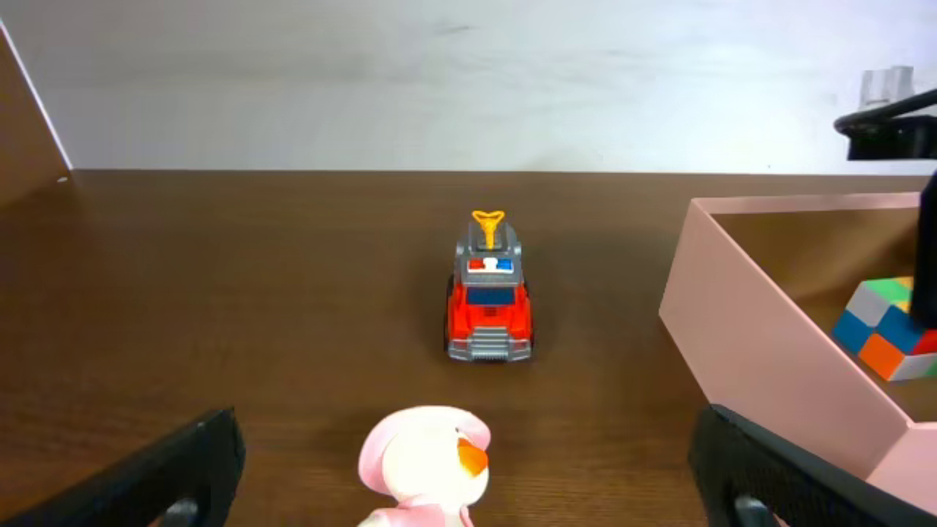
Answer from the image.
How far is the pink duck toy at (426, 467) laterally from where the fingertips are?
Left: 2.0 cm.
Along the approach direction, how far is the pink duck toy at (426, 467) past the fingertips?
9.1 cm.
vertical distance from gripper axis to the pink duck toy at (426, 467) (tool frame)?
Down: 11.6 cm.
